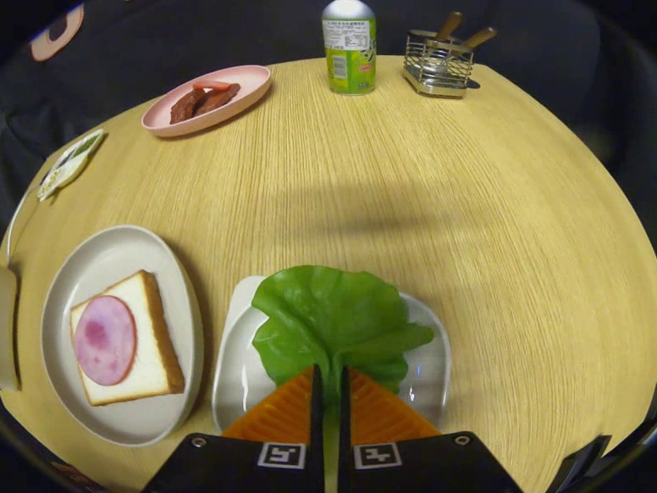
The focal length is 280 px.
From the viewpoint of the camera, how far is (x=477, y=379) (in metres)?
0.136

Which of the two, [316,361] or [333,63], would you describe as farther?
[333,63]

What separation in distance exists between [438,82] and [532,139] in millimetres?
143

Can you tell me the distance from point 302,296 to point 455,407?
0.409 ft

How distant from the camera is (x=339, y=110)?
29.6 centimetres

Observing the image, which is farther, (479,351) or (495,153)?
(495,153)

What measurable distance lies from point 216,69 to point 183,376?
65.7cm

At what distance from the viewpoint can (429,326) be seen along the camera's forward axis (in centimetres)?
14.9

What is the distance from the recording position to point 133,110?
412mm

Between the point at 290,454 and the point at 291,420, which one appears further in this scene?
the point at 291,420

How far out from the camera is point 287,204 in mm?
223

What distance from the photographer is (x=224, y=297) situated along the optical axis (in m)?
0.184

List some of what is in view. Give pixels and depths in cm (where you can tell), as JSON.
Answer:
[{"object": "pink ham round", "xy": [104, 340], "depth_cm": 14.7}, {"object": "round pale plate", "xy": [63, 334]}, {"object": "floppy green lettuce leaf", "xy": [329, 318], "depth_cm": 14.8}, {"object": "clear glass tray", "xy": [427, 360]}]

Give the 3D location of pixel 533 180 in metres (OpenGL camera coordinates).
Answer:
(0.203, 0.078, -0.214)

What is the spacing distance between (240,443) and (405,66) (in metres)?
0.466

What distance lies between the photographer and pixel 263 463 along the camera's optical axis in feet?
0.172

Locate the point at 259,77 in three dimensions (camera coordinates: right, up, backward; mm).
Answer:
(-107, 300, -343)

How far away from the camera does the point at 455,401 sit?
0.132m
